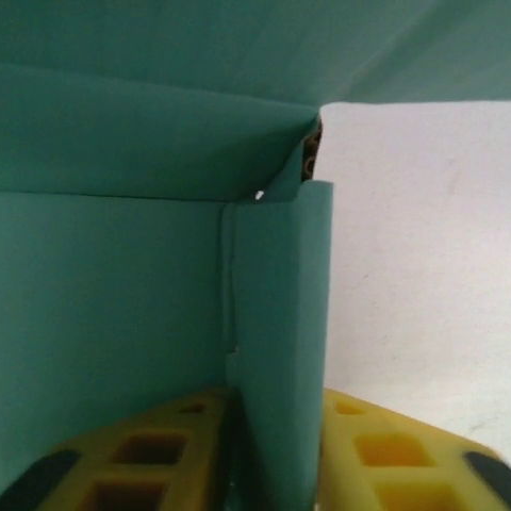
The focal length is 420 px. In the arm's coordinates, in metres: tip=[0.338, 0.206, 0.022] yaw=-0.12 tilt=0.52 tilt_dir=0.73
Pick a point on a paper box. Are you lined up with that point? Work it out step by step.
Paper box: pixel (86, 267)
Where the gripper would land: (264, 402)
Offset right in the image ≈ -0.037 m
Offset up in the image ≈ 0.034 m
Image right, in the arm's axes = (cos(yaw), sin(yaw)) = (cos(-0.12), sin(-0.12)) = (0.993, -0.120)
Image up, in the arm's axes = (-sin(yaw), cos(yaw)) = (0.120, 0.993)
Move = offset right × image right + offset up × image up = -0.037 × (0.993, -0.120) + 0.034 × (0.120, 0.993) = (-0.033, 0.038) m
Target = tip + move = (0.338, 0.206) + (-0.033, 0.038) = (0.305, 0.244) m
Distance to move = √((-0.033)² + 0.038²) = 0.050 m
Lined up (within 0.02 m)? 0.050 ≥ 0.02, so no
